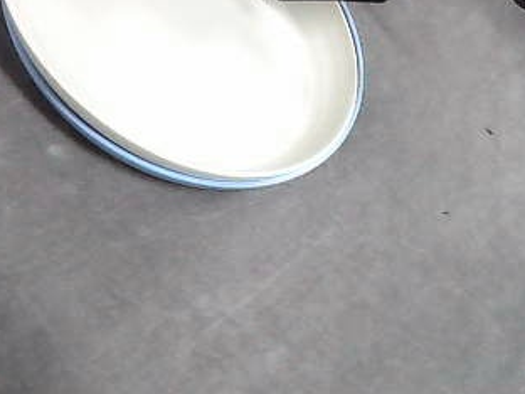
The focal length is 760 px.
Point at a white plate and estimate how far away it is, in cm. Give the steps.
Pixel: (164, 21)
Opposite edges: (10, 37), (359, 37)
Apparent size = 359 - 10 = 349 px
Physical size ≈ 20.0 cm
Depth = focal length × physical size / apparent size = 760 × 20.0 / 349 = 43.6 cm
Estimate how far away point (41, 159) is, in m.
0.368
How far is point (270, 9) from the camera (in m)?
0.463
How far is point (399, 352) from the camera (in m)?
0.412
